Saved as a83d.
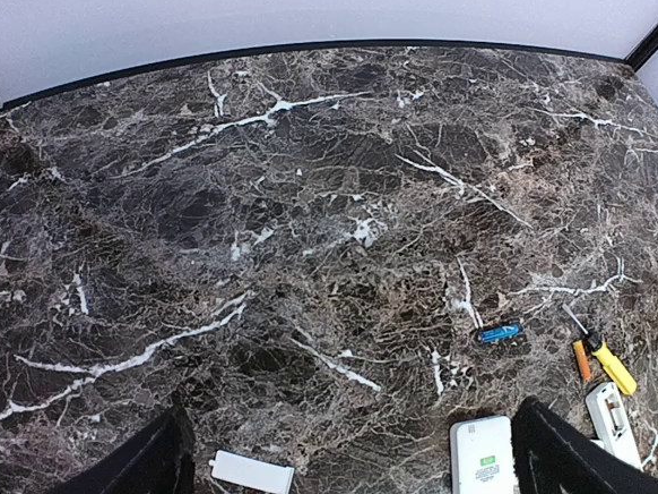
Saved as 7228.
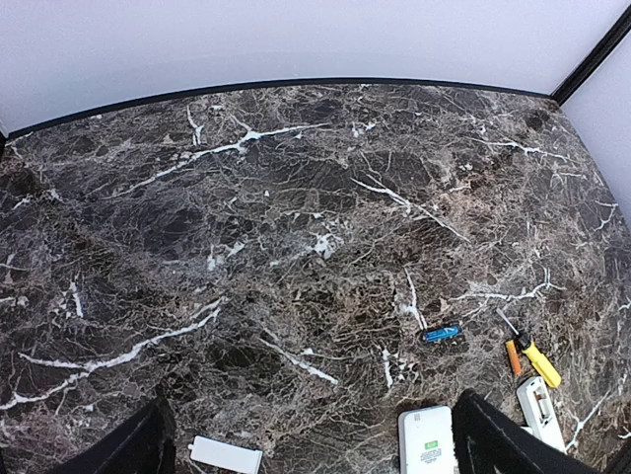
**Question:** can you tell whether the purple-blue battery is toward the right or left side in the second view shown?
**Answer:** Right

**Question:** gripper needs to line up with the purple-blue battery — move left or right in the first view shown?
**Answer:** Right

